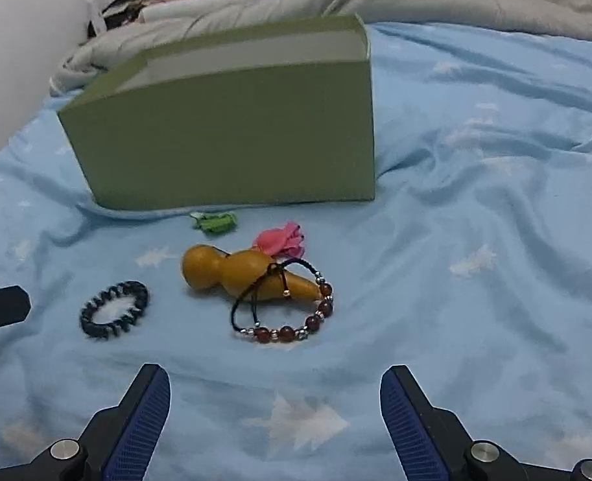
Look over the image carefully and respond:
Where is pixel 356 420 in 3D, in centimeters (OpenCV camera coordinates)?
(2.8, 7.9, 16.3)

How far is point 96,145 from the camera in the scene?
28.2 cm

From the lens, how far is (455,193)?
278 millimetres

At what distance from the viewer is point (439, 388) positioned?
16.7 centimetres

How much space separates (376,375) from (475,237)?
121 millimetres

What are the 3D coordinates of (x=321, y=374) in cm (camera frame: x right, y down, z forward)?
(1.3, 6.3, 18.1)

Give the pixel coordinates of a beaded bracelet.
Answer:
(287, 319)

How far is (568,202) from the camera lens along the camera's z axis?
0.25 meters

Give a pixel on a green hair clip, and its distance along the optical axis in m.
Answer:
[216, 223], 0.281 m

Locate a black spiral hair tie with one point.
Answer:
(115,310)

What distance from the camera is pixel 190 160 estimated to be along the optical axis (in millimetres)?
287

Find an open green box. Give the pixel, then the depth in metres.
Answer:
[235,134], 0.270 metres

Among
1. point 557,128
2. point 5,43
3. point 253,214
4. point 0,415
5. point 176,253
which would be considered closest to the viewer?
point 0,415

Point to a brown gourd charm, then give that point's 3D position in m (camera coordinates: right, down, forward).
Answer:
(242, 273), at (-0.029, 0.018, 0.214)

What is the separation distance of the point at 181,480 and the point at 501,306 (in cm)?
18.7

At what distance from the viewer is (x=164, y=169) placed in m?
0.29

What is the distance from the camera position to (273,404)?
6.86 inches

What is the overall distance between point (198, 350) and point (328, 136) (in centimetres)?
16.0

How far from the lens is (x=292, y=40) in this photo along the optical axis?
0.38 metres

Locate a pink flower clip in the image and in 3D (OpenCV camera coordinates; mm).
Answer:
(281, 238), at (-9, -1, 255)

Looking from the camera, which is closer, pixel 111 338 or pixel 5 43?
pixel 111 338

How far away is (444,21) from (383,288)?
707 millimetres

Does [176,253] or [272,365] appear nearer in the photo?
[272,365]
